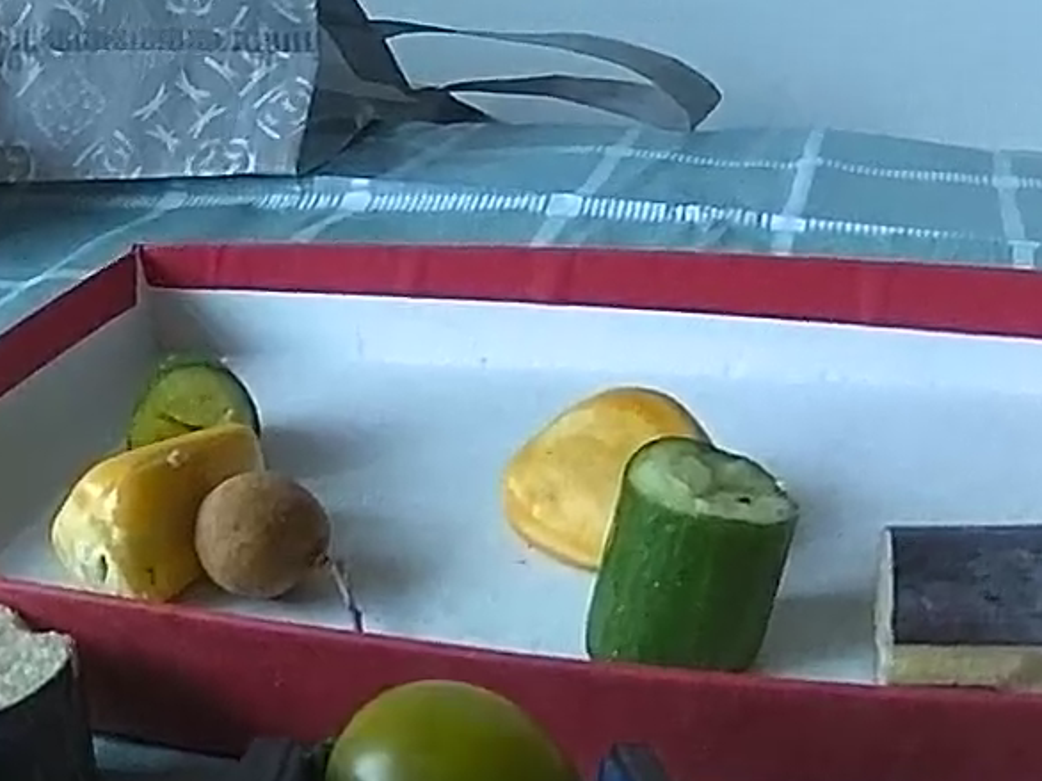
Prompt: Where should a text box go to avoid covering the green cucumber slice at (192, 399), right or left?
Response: right

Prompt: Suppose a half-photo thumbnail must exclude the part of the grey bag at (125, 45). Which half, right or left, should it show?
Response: right

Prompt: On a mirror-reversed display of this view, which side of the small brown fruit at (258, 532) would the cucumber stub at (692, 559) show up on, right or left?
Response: left

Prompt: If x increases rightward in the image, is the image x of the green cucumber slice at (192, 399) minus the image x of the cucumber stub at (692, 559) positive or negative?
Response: negative

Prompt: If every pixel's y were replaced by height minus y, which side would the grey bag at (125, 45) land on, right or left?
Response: left

